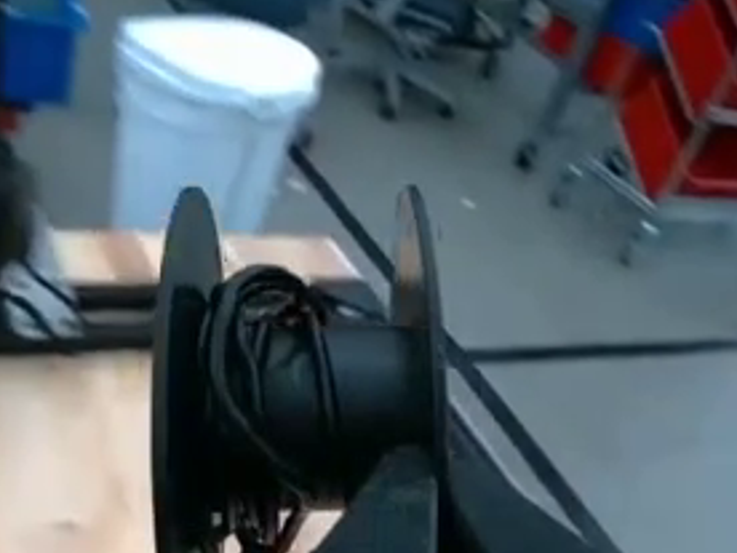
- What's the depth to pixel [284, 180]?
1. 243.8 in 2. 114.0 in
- 2.
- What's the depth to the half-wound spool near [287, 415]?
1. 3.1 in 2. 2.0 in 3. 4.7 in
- 3.
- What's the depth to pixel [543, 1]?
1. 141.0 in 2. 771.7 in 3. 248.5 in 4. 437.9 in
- 1.
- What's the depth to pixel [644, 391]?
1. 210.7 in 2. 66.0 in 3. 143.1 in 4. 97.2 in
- 4.
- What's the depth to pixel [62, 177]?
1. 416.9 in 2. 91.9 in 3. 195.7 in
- 2.
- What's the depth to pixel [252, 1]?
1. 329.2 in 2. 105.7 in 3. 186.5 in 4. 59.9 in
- 2.
